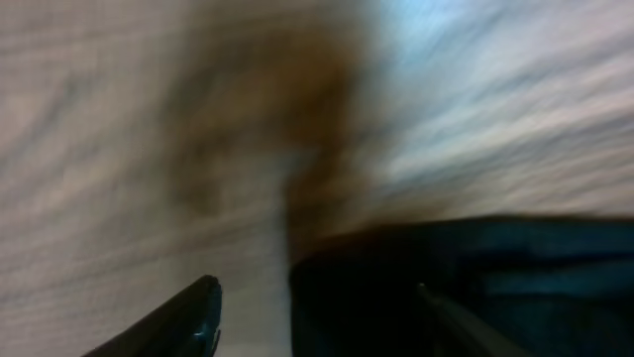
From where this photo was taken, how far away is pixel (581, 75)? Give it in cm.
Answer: 9 centimeters
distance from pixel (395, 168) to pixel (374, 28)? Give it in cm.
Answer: 4 centimeters
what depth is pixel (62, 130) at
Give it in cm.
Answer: 11 centimeters
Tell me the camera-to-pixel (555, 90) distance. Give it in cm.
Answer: 9 centimeters
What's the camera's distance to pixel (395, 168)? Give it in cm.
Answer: 10 centimeters
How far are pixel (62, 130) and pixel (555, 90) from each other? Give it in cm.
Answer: 15 centimeters
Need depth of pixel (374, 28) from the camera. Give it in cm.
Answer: 9 centimeters
